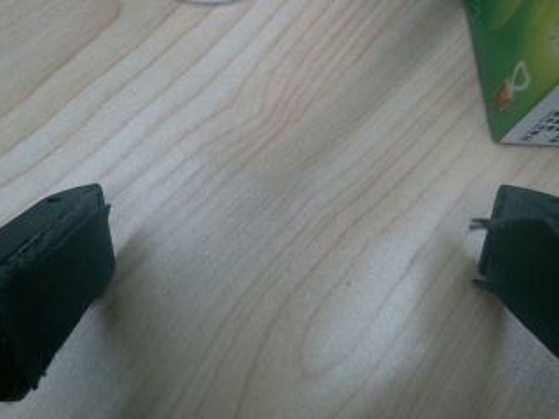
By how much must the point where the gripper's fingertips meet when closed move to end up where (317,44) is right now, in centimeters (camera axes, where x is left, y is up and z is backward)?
(-0.5, 6.0, -0.9)

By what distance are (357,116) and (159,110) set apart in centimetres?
5.8

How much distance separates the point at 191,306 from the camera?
0.090 meters

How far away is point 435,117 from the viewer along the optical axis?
0.371 ft

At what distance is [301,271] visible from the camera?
9.4 cm

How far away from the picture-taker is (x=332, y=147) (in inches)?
4.24

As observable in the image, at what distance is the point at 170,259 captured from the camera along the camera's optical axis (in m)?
0.094

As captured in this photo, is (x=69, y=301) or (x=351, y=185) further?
(x=351, y=185)

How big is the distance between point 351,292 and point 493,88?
0.074 metres

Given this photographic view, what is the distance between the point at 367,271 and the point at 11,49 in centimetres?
12.9

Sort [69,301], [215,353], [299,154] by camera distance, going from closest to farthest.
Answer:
[69,301], [215,353], [299,154]

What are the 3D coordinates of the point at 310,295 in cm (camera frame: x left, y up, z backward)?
(-0.7, -2.1, -9.2)

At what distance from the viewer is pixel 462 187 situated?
4.11 inches

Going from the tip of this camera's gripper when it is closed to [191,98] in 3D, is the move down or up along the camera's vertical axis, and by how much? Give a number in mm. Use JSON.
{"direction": "up", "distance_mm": 40}

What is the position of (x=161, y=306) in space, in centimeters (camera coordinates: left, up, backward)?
(2.8, -2.3, -8.9)

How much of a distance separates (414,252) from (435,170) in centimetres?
2.5

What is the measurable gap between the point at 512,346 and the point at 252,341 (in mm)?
60

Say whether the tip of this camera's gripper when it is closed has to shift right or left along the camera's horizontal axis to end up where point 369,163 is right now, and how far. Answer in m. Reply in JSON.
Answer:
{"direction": "right", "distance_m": 0.018}

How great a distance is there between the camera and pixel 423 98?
0.115 m

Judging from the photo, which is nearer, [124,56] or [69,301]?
[69,301]

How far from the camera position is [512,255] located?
7.7cm

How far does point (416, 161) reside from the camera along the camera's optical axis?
0.107m

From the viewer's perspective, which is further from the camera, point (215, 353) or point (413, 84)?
point (413, 84)

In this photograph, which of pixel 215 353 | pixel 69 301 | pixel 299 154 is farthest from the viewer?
pixel 299 154

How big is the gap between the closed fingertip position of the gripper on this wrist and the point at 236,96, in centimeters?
4.5

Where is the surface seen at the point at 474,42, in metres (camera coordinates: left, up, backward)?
(-0.063, 0.054, -0.123)
